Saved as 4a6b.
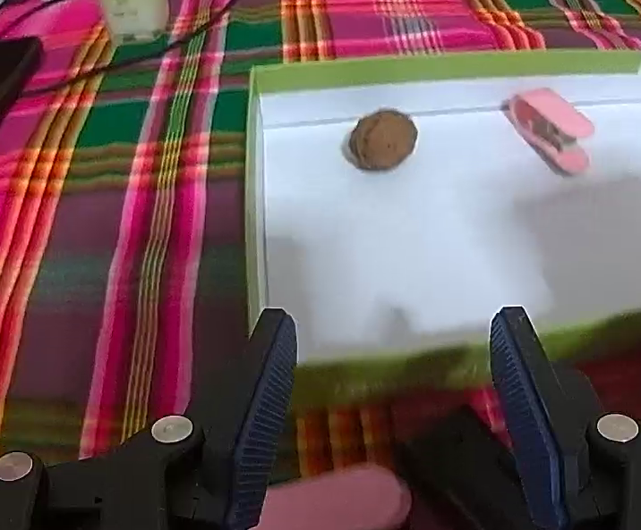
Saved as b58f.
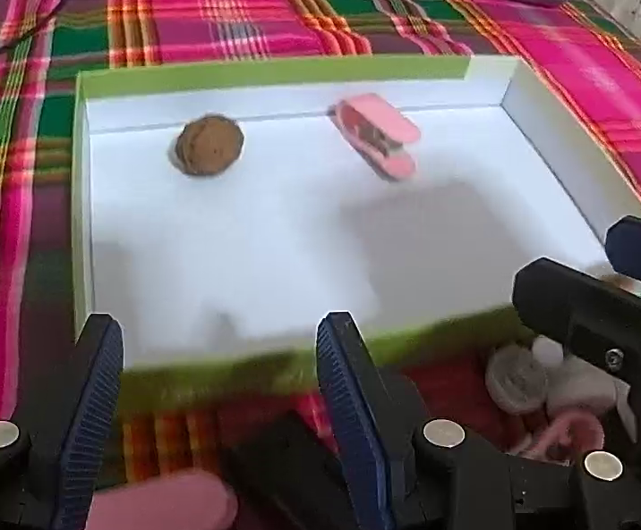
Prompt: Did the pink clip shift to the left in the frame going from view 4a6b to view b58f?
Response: yes

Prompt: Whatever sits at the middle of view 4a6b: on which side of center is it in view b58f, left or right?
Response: left

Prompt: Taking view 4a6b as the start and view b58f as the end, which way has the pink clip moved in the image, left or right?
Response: left

